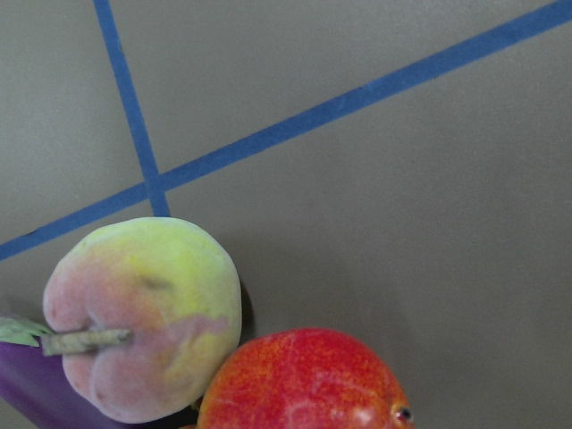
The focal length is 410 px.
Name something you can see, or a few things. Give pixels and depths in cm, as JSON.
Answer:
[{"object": "peach", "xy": [147, 313], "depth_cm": 14.8}]

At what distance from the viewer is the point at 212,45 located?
21.6 cm

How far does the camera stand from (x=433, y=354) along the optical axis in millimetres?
177

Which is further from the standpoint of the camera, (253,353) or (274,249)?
(274,249)

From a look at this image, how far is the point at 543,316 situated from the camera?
0.164 meters

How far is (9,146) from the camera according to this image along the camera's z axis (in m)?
0.262

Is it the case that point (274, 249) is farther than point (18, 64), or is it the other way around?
point (18, 64)

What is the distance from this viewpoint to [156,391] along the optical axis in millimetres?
151

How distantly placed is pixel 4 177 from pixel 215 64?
0.160 metres

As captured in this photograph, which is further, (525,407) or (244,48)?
(244,48)

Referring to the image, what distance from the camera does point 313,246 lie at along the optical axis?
0.195 metres

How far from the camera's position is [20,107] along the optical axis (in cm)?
25.9

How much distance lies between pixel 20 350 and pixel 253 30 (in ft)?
0.664

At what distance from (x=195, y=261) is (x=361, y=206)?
0.258ft

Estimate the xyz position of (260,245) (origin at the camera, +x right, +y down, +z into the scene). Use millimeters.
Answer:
(-13, 16, 204)

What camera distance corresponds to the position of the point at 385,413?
0.437ft

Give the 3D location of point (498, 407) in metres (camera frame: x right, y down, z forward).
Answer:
(0.087, 0.080, 0.169)

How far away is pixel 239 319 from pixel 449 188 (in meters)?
0.106
